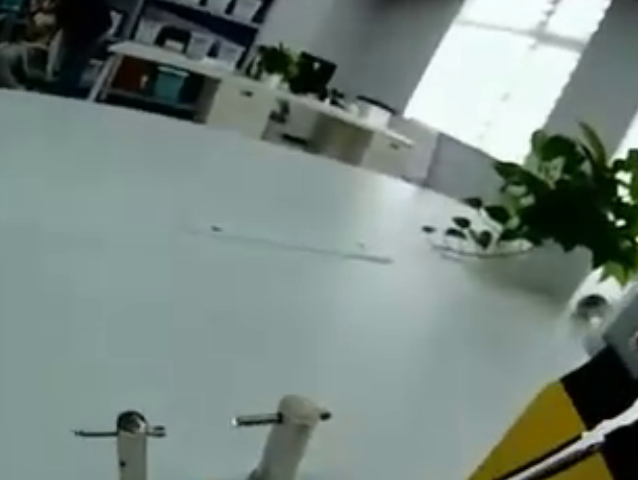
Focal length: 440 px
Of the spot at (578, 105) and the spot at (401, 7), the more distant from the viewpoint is the spot at (401, 7).
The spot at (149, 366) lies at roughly 27 cm from the camera.
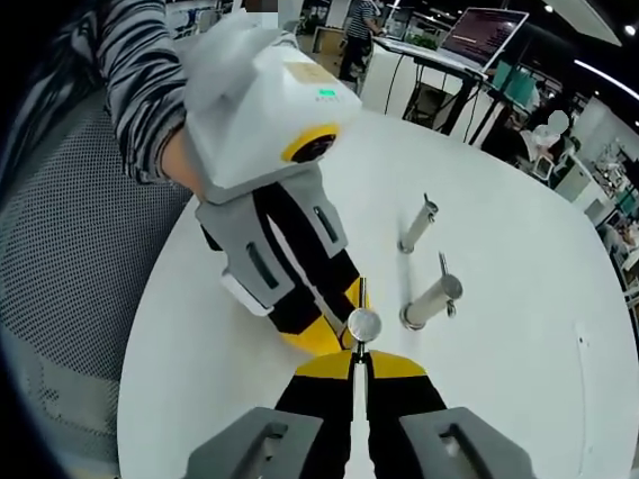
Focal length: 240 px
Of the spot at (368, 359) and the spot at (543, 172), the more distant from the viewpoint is the spot at (543, 172).
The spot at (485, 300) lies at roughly 21 cm from the camera.
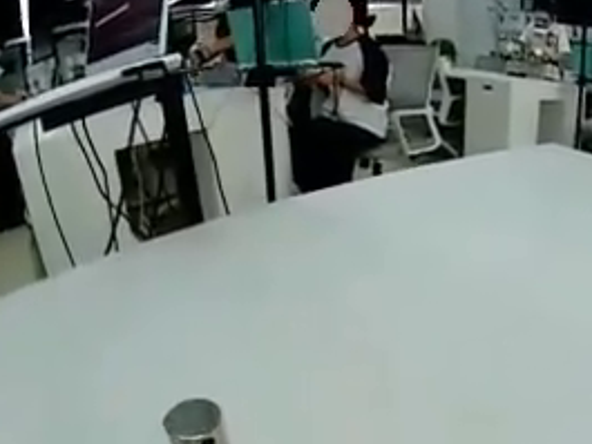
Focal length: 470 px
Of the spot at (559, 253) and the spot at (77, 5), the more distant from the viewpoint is the spot at (77, 5).
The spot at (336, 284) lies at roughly 36 cm from the camera.
